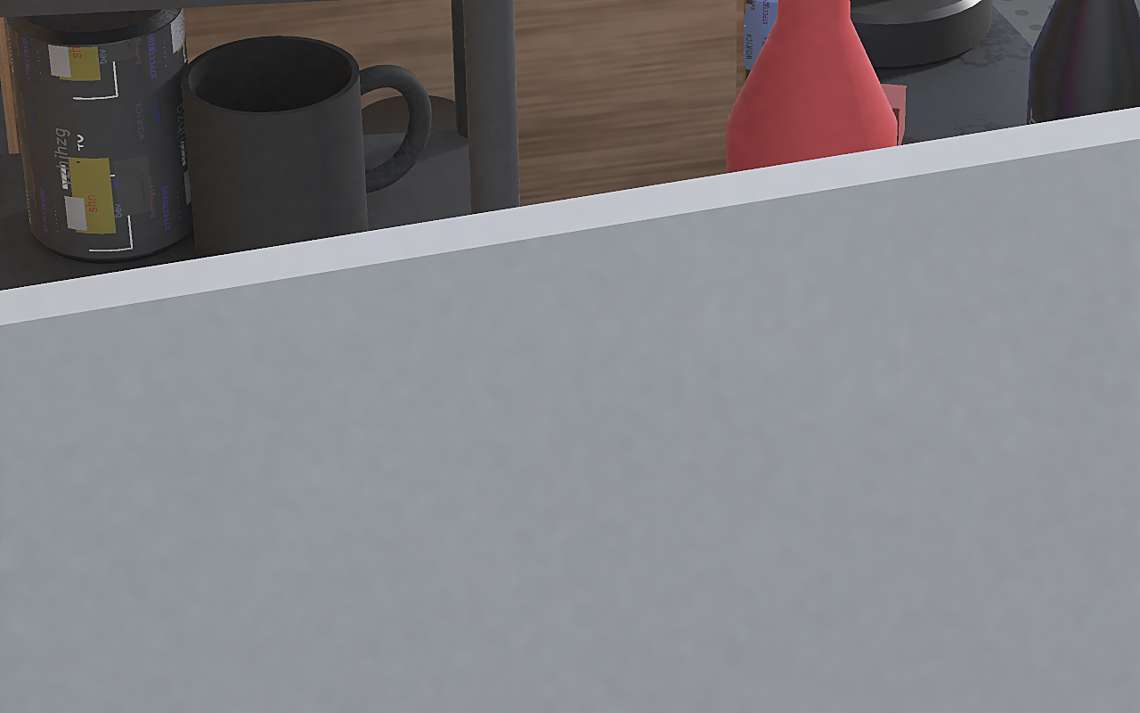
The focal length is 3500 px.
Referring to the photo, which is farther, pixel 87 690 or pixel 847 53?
pixel 847 53

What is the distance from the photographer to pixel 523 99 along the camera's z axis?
5.731 feet

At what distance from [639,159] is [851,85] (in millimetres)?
267

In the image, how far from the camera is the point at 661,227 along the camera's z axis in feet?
3.481

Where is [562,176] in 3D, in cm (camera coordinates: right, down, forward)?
(-0.4, -9.1, 177.4)

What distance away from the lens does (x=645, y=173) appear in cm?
178.3

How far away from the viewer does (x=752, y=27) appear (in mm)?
1879

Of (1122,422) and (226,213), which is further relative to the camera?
(226,213)

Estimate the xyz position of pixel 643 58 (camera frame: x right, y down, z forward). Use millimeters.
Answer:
(37, -149, 1750)

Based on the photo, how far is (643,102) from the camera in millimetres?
1762

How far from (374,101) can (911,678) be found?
63.5 cm

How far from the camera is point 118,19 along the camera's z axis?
1.457m

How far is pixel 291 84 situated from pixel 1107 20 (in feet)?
1.370

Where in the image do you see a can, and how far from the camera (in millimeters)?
(103,131), 1467 millimeters

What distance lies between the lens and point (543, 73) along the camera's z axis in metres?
1.742

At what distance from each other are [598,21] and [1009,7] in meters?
2.074

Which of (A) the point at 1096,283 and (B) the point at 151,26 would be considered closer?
(A) the point at 1096,283

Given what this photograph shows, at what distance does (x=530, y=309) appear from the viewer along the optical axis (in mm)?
1062
